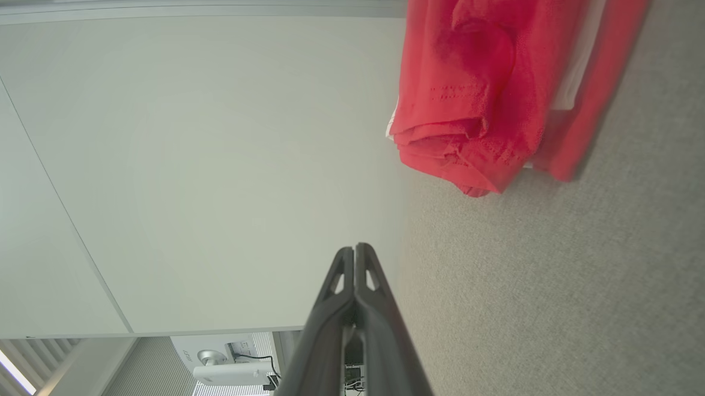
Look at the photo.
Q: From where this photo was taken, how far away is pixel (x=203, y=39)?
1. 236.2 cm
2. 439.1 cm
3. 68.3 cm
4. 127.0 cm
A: 3.
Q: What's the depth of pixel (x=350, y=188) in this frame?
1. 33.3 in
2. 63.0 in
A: 1.
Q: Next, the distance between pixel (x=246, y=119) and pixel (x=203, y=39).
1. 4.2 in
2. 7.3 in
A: 2.
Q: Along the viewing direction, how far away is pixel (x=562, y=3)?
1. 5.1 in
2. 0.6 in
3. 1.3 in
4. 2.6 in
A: 1.
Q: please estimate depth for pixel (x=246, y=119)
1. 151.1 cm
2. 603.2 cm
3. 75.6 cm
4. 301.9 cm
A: 3.
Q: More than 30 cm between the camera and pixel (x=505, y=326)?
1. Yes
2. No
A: 2.
